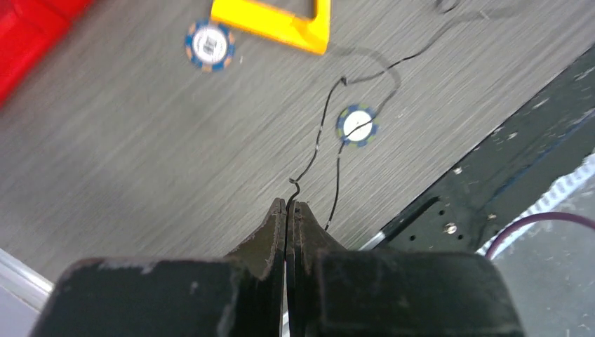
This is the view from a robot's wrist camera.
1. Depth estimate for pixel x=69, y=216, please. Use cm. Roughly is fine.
27 centimeters.
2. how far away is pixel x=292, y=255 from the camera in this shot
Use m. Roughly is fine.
0.08 meters.
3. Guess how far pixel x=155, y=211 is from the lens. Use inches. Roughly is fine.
11 inches.
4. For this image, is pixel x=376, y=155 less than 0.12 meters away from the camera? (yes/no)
No.
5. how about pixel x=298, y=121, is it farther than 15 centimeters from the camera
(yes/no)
Yes.
